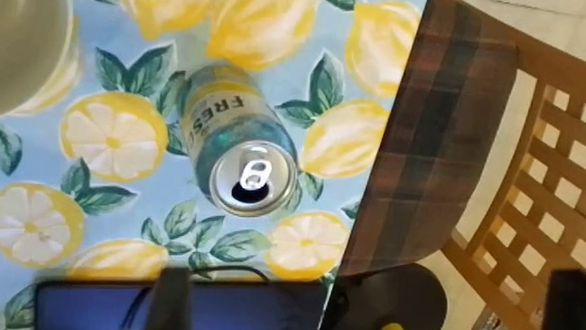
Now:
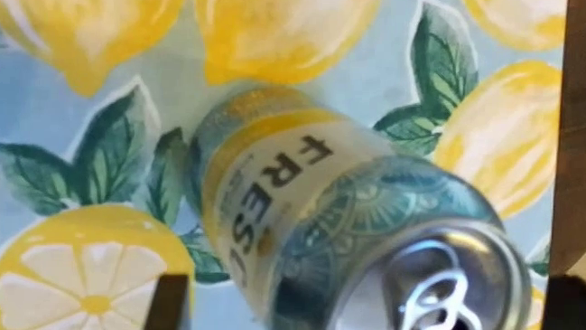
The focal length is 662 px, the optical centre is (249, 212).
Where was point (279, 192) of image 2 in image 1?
[217, 114]
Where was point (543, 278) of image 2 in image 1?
[348, 218]
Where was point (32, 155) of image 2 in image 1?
[111, 59]
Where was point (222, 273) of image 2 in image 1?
[181, 151]
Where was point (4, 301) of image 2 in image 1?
[71, 124]
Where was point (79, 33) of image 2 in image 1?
[154, 11]
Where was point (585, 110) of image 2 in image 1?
[462, 152]
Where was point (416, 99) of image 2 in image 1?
[307, 98]
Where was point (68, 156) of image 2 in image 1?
[127, 66]
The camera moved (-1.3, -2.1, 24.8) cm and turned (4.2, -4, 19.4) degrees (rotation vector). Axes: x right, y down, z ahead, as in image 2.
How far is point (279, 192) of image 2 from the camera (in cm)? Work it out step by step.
Same point in image 1: (217, 114)
Lens distortion: small
Corrected for the turn = (217, 114) rotated by (-4.2, 4, -19.4) degrees = (240, 171)
Parallax in x = 240 - 279 = -39 px
Pixels from centre = 240 - 249 = -9 px
Depth = (focal length * move right - pixels from centre * move ahead) / parallax = (662 * (-1.3) - (-9) * 24.8) / (-39) = (-860.6 - (-223.2)) / (-39) = -637.4 / (-39) = 16.3 cm
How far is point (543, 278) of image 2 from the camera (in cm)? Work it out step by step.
Same point in image 1: (348, 218)
Lens distortion: small
Corrected for the turn = (348, 218) rotated by (-4.2, 4, -19.4) degrees = (400, 225)
Parallax in x = 400 - 543 = -143 px
Pixels from centre = 400 - 249 = 151 px
Depth = (focal length * move right - pixels from centre * move ahead) / parallax = (662 * (-1.3) - 151 * 24.8) / (-143) = (-860.6 - 3744.8) / (-143) = -4605.4 / (-143) = 32.2 cm
